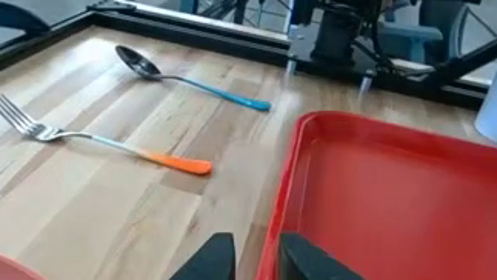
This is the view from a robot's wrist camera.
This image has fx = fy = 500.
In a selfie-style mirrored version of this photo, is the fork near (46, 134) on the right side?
yes
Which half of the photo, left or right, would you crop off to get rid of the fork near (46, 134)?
left
